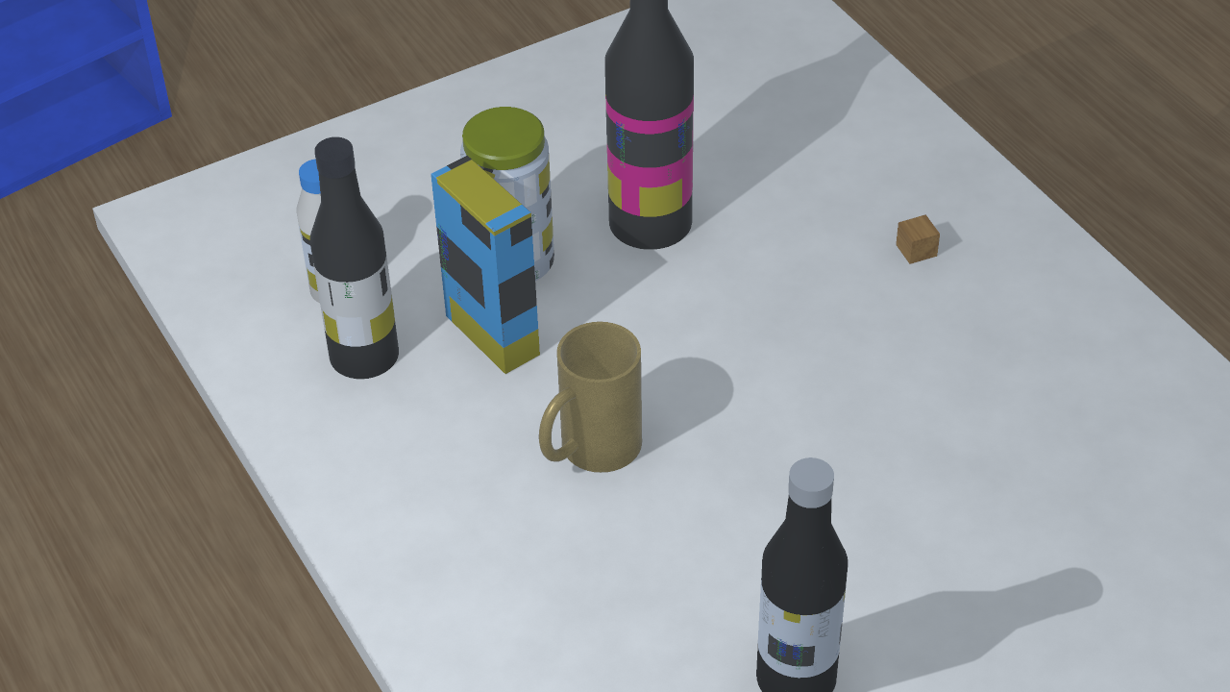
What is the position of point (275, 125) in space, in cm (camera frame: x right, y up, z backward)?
(-50.6, 32.8, -314.7)

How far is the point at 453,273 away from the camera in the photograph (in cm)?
178.9

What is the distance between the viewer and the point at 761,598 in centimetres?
150.3

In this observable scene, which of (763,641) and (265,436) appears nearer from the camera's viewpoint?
(763,641)

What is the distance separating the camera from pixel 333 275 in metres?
1.712

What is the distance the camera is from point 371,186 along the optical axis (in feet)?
6.459

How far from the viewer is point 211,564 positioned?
8.443ft

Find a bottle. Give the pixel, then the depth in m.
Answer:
(351, 269), 1.706 m

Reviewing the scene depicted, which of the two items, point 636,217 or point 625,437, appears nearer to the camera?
point 625,437

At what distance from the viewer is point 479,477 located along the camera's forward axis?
1.720 m

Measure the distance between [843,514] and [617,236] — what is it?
0.371 meters

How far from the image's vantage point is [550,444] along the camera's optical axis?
5.475ft

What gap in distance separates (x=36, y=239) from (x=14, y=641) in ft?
2.307

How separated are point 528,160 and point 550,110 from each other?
0.914 feet

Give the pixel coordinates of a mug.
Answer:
[596, 405]

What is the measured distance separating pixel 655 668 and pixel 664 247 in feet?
1.505

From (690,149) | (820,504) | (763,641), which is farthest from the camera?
(690,149)

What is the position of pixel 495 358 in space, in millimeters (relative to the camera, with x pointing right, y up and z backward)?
(-102, -11, -1801)

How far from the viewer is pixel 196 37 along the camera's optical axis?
3299mm
